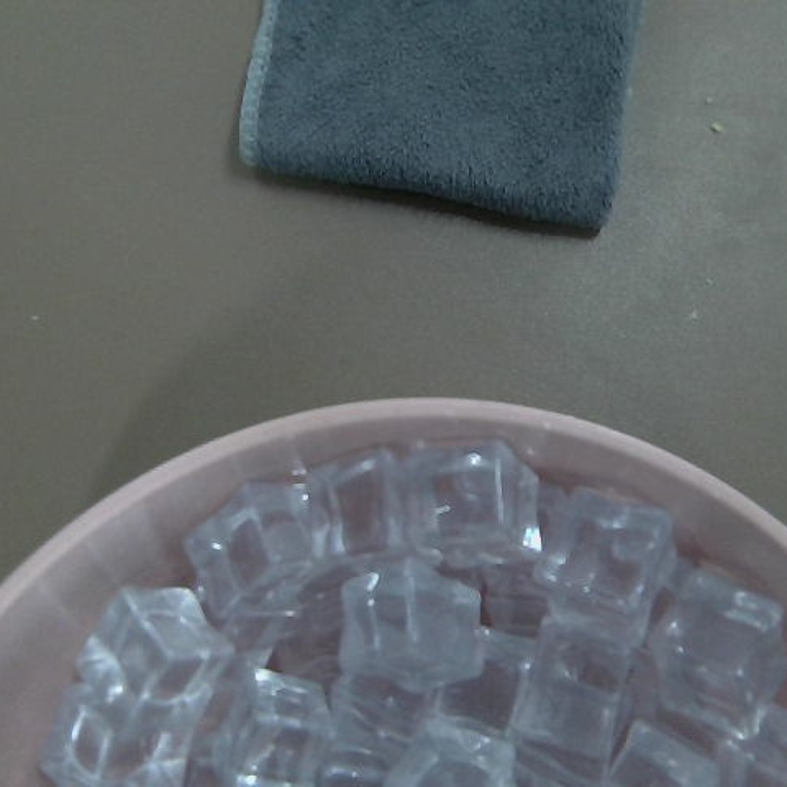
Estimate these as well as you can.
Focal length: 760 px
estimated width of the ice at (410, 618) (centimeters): 2.9
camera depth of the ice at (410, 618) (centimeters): 16.6
